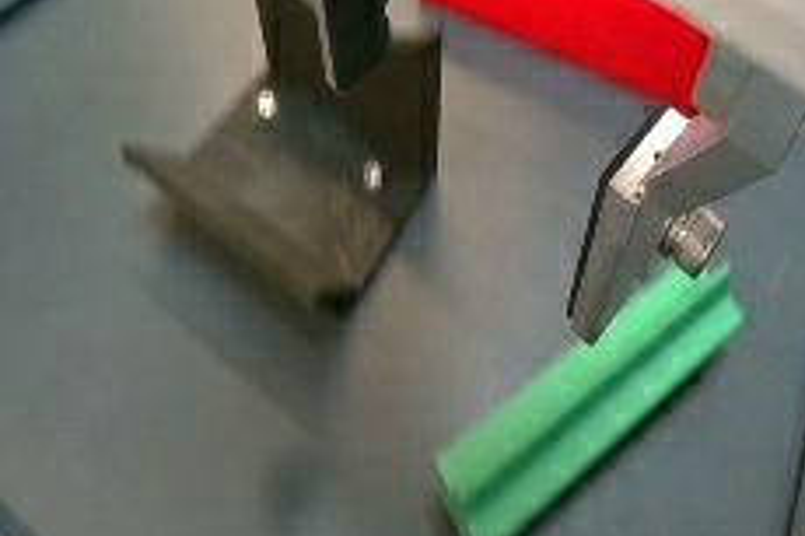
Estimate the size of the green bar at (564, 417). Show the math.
Actual span ≈ 14.9 cm
Edge pixels: (453, 517), (725, 275)
Apparent span = √((725 − 453)² + (517 − 275)²) = 364 px
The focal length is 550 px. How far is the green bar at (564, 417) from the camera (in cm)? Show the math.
Distance from the camera = focal length × actual span ÷ apparent span = 550 × 14.9 ÷ 364 = 22.5 cm
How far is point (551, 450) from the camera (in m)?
0.222
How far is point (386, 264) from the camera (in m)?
0.284
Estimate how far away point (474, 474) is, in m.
0.212
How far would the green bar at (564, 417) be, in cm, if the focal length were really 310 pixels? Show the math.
Distance from the camera = focal length × actual span ÷ apparent span = 310 × 14.9 ÷ 364 = 12.7 cm
